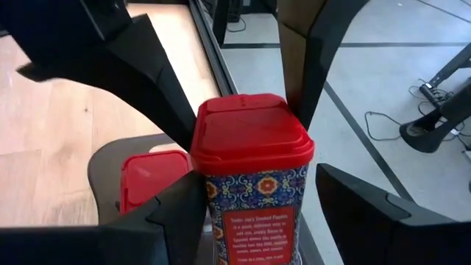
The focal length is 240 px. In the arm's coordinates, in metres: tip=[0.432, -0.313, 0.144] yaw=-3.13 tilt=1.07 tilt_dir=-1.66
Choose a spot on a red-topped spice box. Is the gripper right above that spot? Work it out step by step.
Red-topped spice box: pixel (250, 140)
Going straight down, the gripper lands at: (260, 173)
Offset right in the picture: about -0.010 m
Offset up in the picture: about -0.002 m
Picture right, in the arm's axes = (cos(yaw), sin(yaw)) = (cos(-3.13), sin(-3.13)) = (-1.000, -0.012)
Picture up, in the arm's axes = (-sin(yaw), cos(yaw)) = (0.012, -1.000)
Move = offset right * picture right + offset up * picture up = -0.010 * (-1.000, -0.012) + (-0.002) * (0.012, -1.000) = (0.010, 0.002) m
Goal = tip + move = (0.432, -0.313) + (0.010, 0.002) = (0.442, -0.311) m
Length of the move = sqrt(0.010^2 + 0.002^2) = 0.010 m
Lined up (within 0.02 m)? 0.010 < 0.02, so yes
